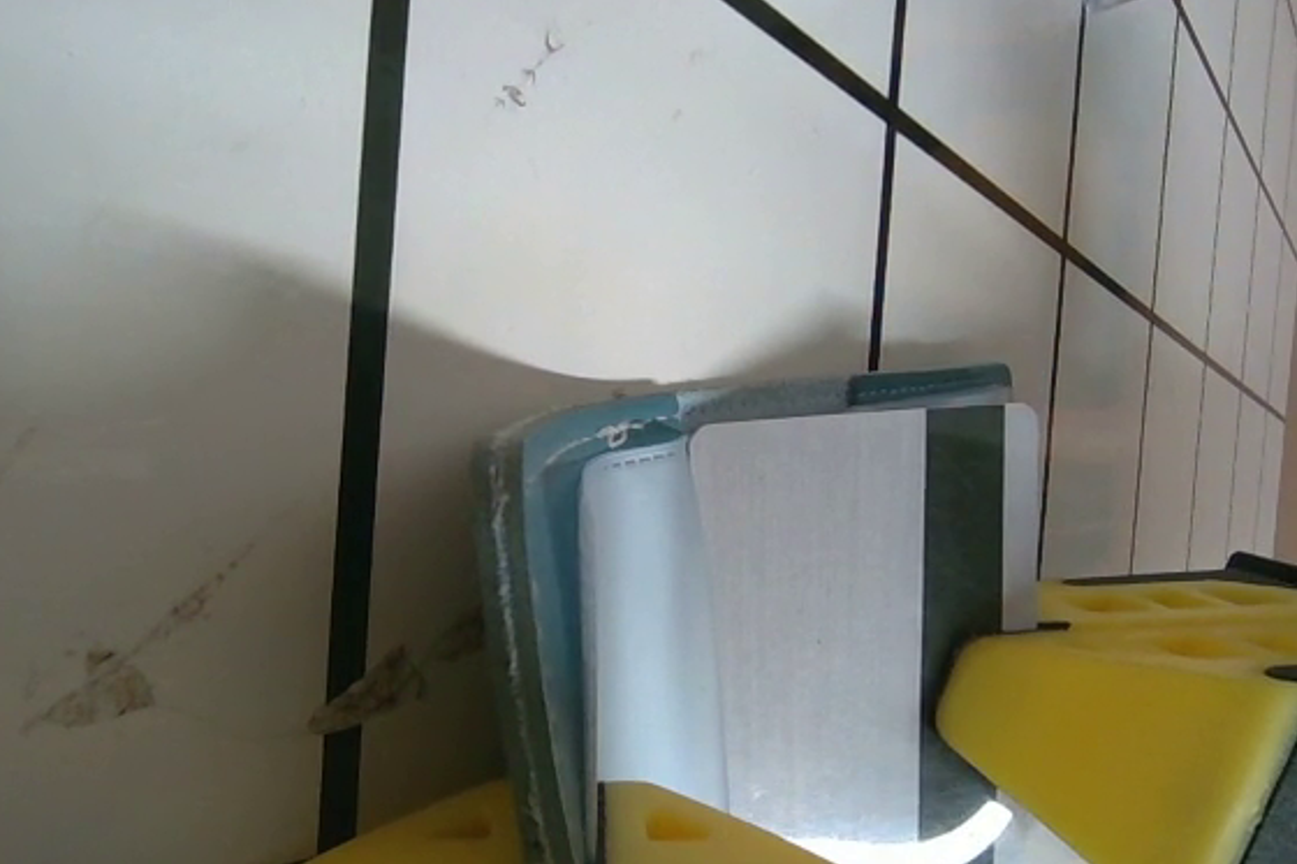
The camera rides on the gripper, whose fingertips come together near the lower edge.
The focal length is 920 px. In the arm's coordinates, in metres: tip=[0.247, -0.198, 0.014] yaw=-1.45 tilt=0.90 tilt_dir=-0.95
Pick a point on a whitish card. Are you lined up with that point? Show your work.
Whitish card: at (816, 605)
Spot straight below the gripper: (519, 808)
Error right in the picture ≈ 0.042 m
Error up in the picture ≈ 0.018 m
Picture right, in the arm's axes = (cos(yaw), sin(yaw)) = (cos(-1.45), sin(-1.45)) = (0.121, -0.993)
Picture up, in the arm's axes = (-sin(yaw), cos(yaw)) = (0.993, 0.121)
Move = error right * picture right + error up * picture up = 0.042 * (0.121, -0.993) + 0.018 * (0.993, 0.121) = (0.023, -0.040) m
Target = tip + move = (0.247, -0.198) + (0.023, -0.040) = (0.270, -0.238) m
Length of the move = sqrt(0.023^2 + (-0.040)^2) = 0.046 m
Lined up (within 0.02 m)? 0.046 >= 0.02, so no
